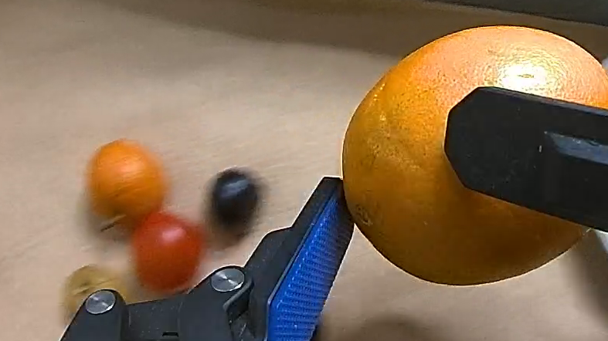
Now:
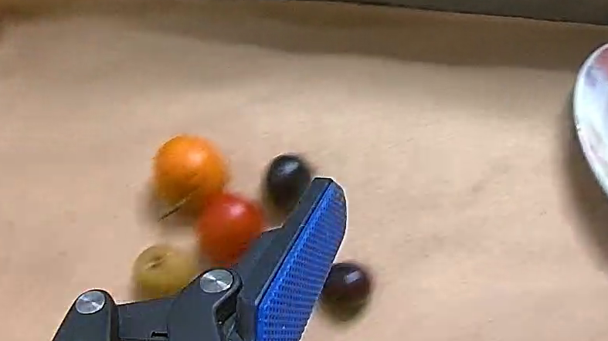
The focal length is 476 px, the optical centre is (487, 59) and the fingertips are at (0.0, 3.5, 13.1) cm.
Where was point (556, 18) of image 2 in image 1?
[565, 16]
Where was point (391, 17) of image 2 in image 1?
[371, 3]
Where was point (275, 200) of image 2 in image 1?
[222, 220]
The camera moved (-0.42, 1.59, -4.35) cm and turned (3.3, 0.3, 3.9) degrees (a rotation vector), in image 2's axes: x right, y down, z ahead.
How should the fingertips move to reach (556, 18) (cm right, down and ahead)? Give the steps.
Match in image 1: (565, 16)
Lens distortion: small
With the camera's turn undone = (565, 16) rotated by (-3.3, -0.3, -3.9) degrees = (560, 38)
Shift in y = 38 - 18 = 20 px
Pixels from centre = 38 - 59 = -21 px
Depth = (focal length * move down - pixels from centre * move ahead) / shift = (476 * 1.59 - (-21) * (-4.35)) / 20 = (756.84 - 91.35) / 20 = 665.49 / 20 = 33.3 cm
Right of the camera = (x - centre x) * depth / focal length = (556 - 487) * 33.3 / 476 = 4.8 cm
Down from the camera = (y - centre y) * depth / focal length = (18 - 59) * 33.3 / 476 = -2.9 cm
Offset = (right, down, depth) - fingertips = (4.8, -2.9, 33.3) - (0.0, 3.5, 13.1) = (4.8, -6.4, 20.2) cm
If I closed now, would that point be between the fingertips? no
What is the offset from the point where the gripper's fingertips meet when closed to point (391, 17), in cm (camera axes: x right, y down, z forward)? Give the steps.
Match in image 1: (371, 3)
Lens distortion: small
With the camera's turn undone = (371, 3) rotated by (-3.3, -0.3, -3.9) degrees = (366, 39)
Shift in x = 366 - 391 = -25 px
Pixels from centre = 366 - 487 = -121 px
Depth = (focal length * move right - pixels from centre * move ahead) / shift = (476 * (-0.42) - (-121) * (-4.35)) / (-25) = (-199.92 - 526.35) / (-25) = -726.27 / (-25) = 29.1 cm
Right of the camera = (x - centre x) * depth / focal length = (391 - 487) * 29.1 / 476 = -5.9 cm
Down from the camera = (y - centre y) * depth / focal length = (17 - 59) * 29.1 / 476 = -2.6 cm
Offset = (right, down, depth) - fingertips = (-5.9, -2.6, 29.1) - (0.0, 3.5, 13.1) = (-5.9, -6.1, 16.0) cm
If I closed now, would that point be between the fingertips? no
